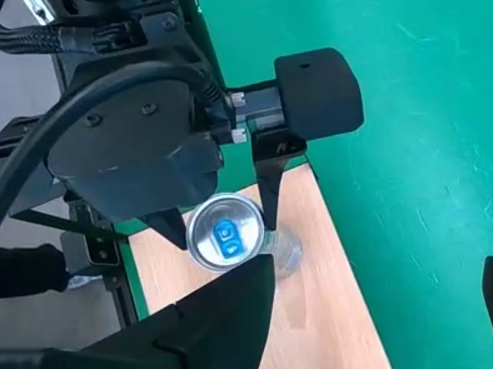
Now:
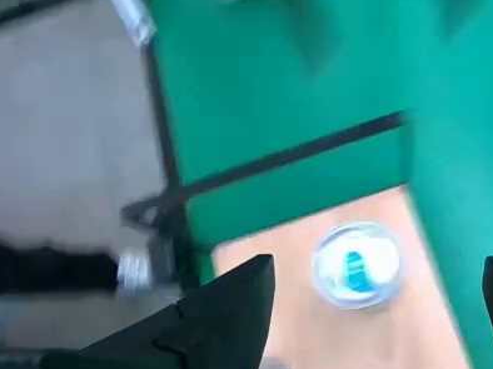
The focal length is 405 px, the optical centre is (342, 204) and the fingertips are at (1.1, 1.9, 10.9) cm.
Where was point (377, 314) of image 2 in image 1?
[285, 278]
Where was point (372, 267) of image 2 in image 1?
[242, 233]
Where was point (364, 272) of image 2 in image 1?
[236, 238]
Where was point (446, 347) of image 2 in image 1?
[347, 305]
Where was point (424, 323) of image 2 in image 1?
[328, 284]
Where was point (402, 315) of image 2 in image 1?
[310, 278]
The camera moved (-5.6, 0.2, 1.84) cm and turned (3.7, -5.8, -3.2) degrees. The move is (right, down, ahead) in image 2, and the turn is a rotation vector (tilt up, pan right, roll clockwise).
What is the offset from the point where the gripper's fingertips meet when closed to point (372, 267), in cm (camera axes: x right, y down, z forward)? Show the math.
Same point in image 1: (242, 233)
Lens distortion: small
Corrected for the turn = (242, 233) rotated by (-3.7, 5.8, 3.2) degrees = (282, 254)
Shift in x = 282 - 372 = -90 px
Pixels from centre = 282 - 342 = -60 px
Depth = (focal length * move right - pixels from centre * move ahead) / shift = (405 * (-5.6) - (-60) * 1.84) / (-90) = (-2268 - (-110.4)) / (-90) = -2157.6 / (-90) = 24.0 cm
Right of the camera = (x - centre x) * depth / focal length = (372 - 342) * 24.0 / 405 = 1.8 cm
Down from the camera = (y - centre y) * depth / focal length = (267 - 204) * 24.0 / 405 = 3.7 cm
From the fingertips = (right, down, depth) - fingertips = (1.8, 3.7, 24.0) - (1.1, 1.9, 10.9) = (0.7, 1.8, 13.1) cm
Between the fingers? no
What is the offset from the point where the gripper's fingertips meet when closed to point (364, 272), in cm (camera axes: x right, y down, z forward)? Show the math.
Same point in image 1: (236, 238)
Lens distortion: small
Corrected for the turn = (236, 238) rotated by (-3.7, 5.8, 3.2) degrees = (276, 259)
Shift in x = 276 - 364 = -88 px
Pixels from centre = 276 - 342 = -66 px
Depth = (focal length * move right - pixels from centre * move ahead) / shift = (405 * (-5.6) - (-66) * 1.84) / (-88) = (-2268 - (-121.44)) / (-88) = -2146.56 / (-88) = 24.4 cm
Right of the camera = (x - centre x) * depth / focal length = (364 - 342) * 24.4 / 405 = 1.3 cm
Down from the camera = (y - centre y) * depth / focal length = (272 - 204) * 24.4 / 405 = 4.1 cm
From the fingertips = (right, down, depth) - fingertips = (1.3, 4.1, 24.4) - (1.1, 1.9, 10.9) = (0.2, 2.2, 13.5) cm
Between the fingers? no
